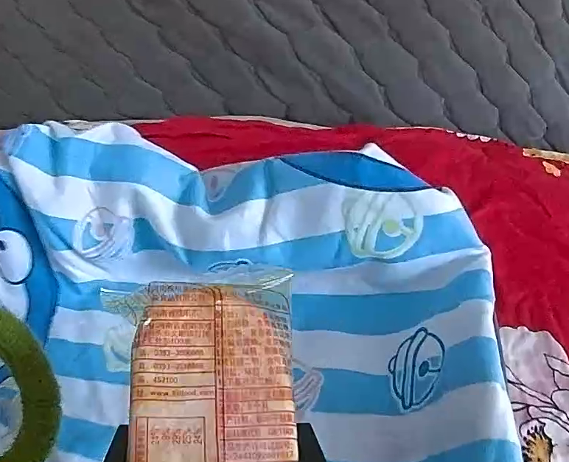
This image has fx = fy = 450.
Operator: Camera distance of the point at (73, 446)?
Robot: Looks like 0.170 m.
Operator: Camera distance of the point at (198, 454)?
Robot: Looks like 0.087 m.
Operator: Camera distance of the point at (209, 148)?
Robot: Looks like 0.362 m.
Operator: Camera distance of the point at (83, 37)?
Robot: Looks like 0.425 m.
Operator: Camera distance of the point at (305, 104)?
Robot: Looks like 0.464 m.
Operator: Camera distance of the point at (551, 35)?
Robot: Looks like 0.404 m.
